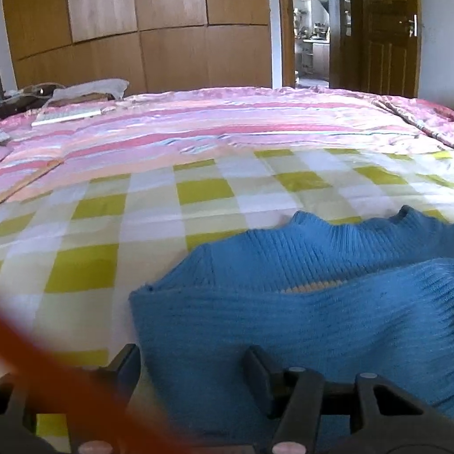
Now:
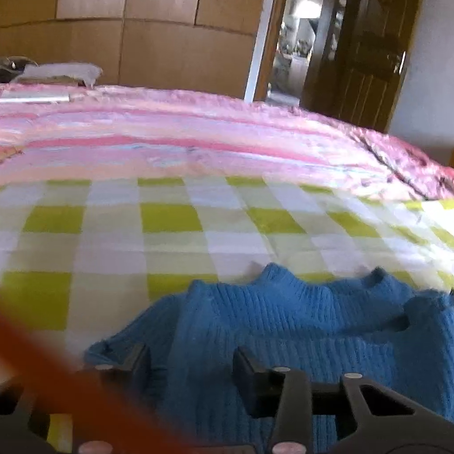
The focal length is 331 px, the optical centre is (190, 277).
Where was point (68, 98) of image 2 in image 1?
[100, 111]
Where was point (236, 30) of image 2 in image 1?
[249, 23]
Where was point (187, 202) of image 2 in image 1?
[220, 177]
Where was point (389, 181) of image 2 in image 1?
[416, 138]
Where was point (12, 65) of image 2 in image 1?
[40, 91]
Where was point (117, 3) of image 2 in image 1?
[129, 18]
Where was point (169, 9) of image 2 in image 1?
[180, 14]
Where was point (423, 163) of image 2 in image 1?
[452, 119]
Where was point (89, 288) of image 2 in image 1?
[134, 252]
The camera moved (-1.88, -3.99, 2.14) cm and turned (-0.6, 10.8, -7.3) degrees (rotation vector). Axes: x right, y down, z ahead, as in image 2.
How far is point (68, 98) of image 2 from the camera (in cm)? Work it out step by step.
Same point in image 1: (100, 111)
Lens distortion: too large to triangulate
Depth by eye ≈ 77.7 cm
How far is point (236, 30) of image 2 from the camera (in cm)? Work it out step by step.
Same point in image 1: (249, 23)
Lens distortion: too large to triangulate
Depth by eye ≈ 164.5 cm
